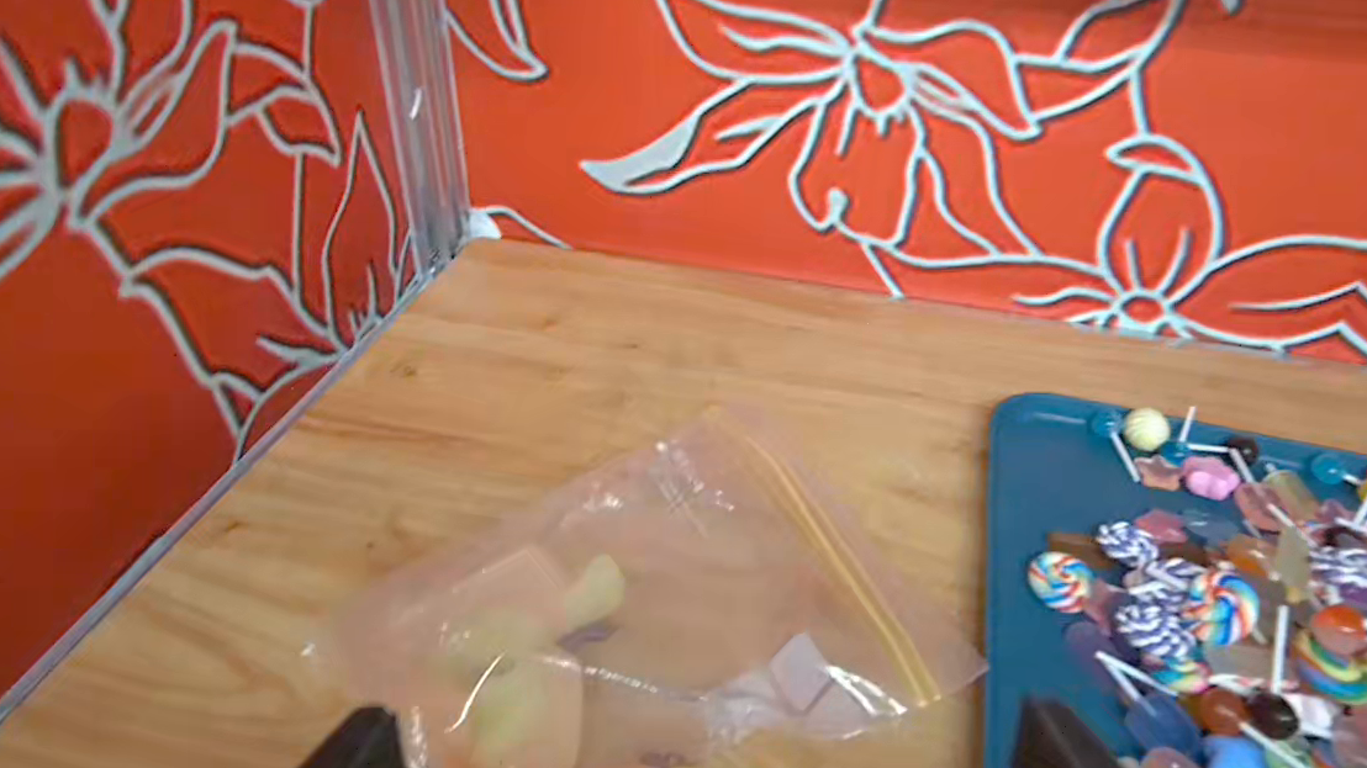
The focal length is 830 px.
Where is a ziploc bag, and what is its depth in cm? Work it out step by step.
Pixel: (680, 613)
Edges: (583, 476), (691, 767)
Apparent span = √((691 - 583)² + (767 - 476)²) = 310 px
Real span ≈ 13.5 cm
Distance from the camera = focal length × real span / apparent span = 830 × 13.5 / 310 = 36.1 cm
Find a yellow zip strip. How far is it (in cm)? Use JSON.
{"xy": [911, 658], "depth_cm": 31.2}
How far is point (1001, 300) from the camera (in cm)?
57.4
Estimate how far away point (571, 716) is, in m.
0.30
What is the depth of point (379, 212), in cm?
55.6
